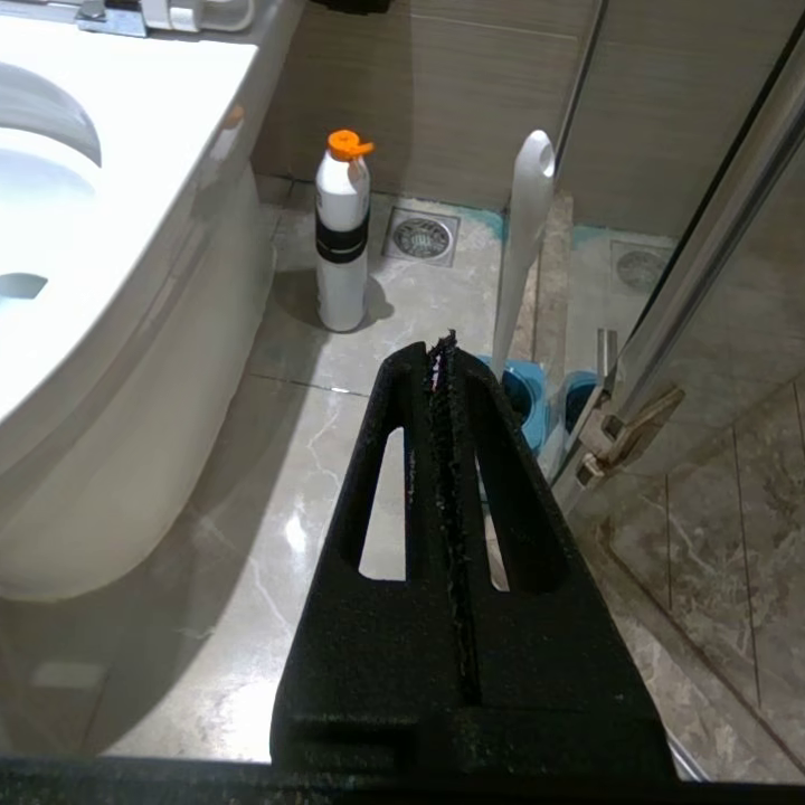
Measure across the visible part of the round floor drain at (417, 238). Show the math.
Real size ≈ 8.0 cm
Opposite edges: (392, 238), (451, 238)
Size in pixels = 451 − 392 = 59 px
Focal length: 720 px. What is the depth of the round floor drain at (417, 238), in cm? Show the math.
Distance = focal length × real size ÷ size in pixels = 720 × 8.0 ÷ 59 = 97.6 cm
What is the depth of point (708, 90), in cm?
37.2
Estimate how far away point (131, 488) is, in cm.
65.9
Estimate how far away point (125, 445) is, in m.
0.627
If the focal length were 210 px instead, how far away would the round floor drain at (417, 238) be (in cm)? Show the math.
Distance = focal length × real size ÷ size in pixels = 210 × 8.0 ÷ 59 = 28.5 cm
